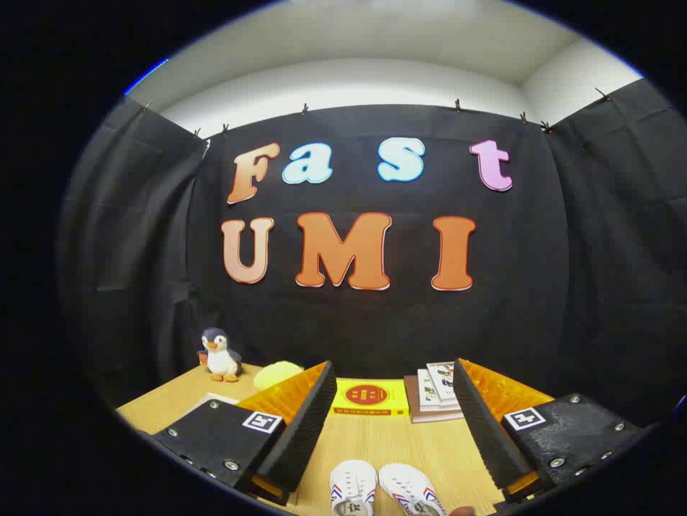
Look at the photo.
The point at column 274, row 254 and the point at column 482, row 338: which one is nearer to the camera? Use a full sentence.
Checking the point at column 274, row 254 against the point at column 482, row 338, the one with less depth is the point at column 482, row 338.
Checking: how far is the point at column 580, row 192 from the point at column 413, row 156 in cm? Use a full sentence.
A string stretched from the point at column 580, row 192 to the point at column 413, row 156 would measure 79.0 cm.
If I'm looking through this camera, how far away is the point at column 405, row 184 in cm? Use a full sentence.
The point at column 405, row 184 is at a depth of 87.2 cm.
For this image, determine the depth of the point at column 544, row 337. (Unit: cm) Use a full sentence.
In this image, the depth of the point at column 544, row 337 is roughly 66.6 cm.
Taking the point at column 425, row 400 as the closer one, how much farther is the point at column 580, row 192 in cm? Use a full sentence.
The additional distance from the camera to the point at column 580, row 192, beyond the point at column 425, row 400, is 8.4 cm.
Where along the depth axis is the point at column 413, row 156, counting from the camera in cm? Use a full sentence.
By my estimate, the point at column 413, row 156 is 87.6 cm from the camera.
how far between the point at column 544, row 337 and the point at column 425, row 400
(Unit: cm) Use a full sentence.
The straight-line distance between the point at column 544, row 337 and the point at column 425, row 400 is 65.1 cm.
